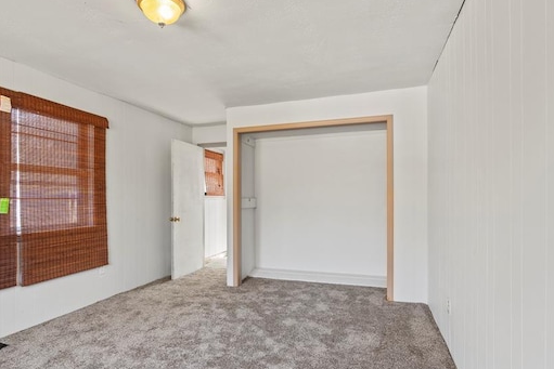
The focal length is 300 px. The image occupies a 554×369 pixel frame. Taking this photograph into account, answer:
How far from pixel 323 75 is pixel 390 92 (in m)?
0.93

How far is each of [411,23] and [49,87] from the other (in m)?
3.38

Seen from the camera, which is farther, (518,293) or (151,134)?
(151,134)

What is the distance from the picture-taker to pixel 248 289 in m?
3.85

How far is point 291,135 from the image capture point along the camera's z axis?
457 centimetres

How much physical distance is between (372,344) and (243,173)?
9.21 ft

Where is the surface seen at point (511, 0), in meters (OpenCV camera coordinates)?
(0.96, -0.76, 1.28)

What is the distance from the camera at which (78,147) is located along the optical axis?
332cm

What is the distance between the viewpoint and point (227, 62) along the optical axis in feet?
9.16

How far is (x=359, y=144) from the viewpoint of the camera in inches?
169

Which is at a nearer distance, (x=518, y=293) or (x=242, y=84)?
(x=518, y=293)

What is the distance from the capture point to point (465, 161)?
74.5 inches

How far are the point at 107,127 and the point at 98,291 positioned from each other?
1.96m

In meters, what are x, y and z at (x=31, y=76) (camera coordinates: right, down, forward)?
(-2.35, -1.03, 2.92)

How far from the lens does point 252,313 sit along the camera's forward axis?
3041 millimetres

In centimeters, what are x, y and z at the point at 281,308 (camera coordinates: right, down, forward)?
(5, 134, 316)

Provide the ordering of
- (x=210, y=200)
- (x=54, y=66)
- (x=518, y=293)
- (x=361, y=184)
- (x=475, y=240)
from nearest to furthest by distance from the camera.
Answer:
1. (x=518, y=293)
2. (x=475, y=240)
3. (x=54, y=66)
4. (x=361, y=184)
5. (x=210, y=200)

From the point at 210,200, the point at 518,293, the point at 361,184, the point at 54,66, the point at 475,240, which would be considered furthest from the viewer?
the point at 210,200

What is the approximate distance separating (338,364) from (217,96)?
3.09 meters

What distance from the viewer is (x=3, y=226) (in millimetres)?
2596

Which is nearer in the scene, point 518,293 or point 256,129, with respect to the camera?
point 518,293

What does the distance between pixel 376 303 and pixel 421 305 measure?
1.50ft

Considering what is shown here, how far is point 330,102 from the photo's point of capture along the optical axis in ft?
12.2
